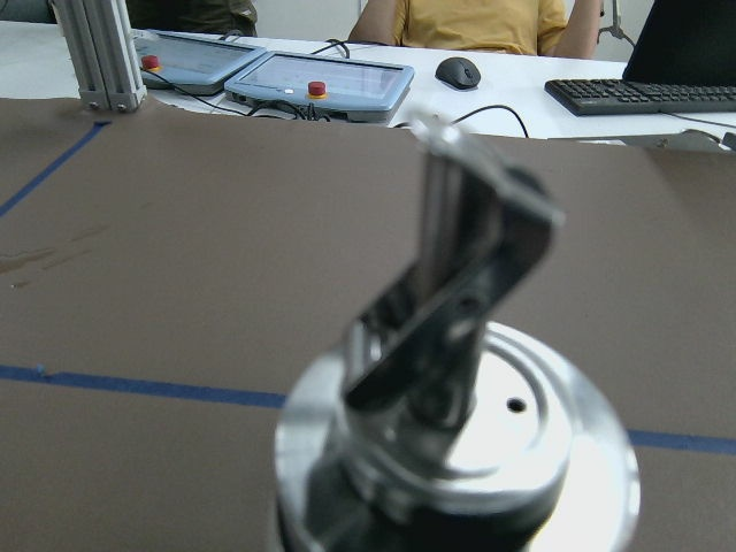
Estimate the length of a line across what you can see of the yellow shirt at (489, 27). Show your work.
True size ≈ 43.7 cm
Edges: (395, 27), (564, 27)
Apparent size = 564 - 395 = 169 px
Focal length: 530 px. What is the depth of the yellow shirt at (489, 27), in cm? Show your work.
Distance = focal length * true size / apparent size = 530 * 43.7 / 169 = 137.0 cm
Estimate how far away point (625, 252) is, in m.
0.450
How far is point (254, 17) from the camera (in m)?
1.625
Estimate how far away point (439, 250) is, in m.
0.131
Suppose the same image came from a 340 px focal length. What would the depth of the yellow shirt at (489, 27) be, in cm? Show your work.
Distance = focal length * true size / apparent size = 340 * 43.7 / 169 = 87.9 cm
